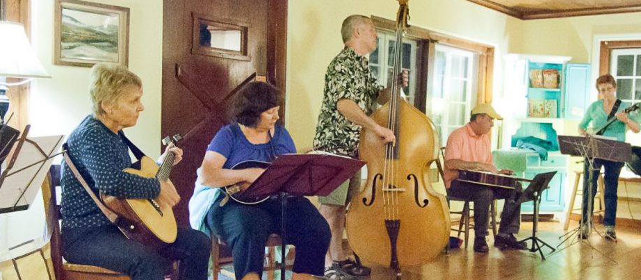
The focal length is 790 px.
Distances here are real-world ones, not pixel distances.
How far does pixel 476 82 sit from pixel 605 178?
6.04 feet

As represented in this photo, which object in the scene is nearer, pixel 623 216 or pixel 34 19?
pixel 34 19

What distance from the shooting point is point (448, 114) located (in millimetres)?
7827

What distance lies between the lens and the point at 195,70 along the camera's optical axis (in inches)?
204

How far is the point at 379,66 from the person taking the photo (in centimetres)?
674

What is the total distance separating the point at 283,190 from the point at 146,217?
21.0 inches

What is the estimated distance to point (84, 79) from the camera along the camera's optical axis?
4426mm

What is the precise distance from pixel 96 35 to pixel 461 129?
2906 millimetres

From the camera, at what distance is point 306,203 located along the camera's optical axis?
3.84 meters

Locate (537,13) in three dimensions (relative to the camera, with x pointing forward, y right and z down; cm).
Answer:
(884, 244, -142)

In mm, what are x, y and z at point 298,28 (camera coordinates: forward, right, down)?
(5779, -144, -794)

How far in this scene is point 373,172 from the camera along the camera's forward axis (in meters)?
4.49

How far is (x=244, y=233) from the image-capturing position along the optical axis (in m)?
3.53

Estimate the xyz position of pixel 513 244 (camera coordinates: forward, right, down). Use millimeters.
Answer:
(6331, 1578, 850)

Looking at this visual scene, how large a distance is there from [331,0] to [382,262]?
89.7 inches

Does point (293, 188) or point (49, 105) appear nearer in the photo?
point (293, 188)

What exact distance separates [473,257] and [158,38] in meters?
2.79

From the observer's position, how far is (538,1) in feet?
26.9

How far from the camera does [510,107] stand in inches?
338

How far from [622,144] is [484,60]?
2.63 m

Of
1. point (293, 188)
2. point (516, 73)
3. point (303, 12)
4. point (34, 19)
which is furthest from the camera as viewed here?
point (516, 73)

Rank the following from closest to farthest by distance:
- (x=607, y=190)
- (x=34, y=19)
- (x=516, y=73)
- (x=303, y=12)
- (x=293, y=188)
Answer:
(x=293, y=188) → (x=34, y=19) → (x=303, y=12) → (x=607, y=190) → (x=516, y=73)
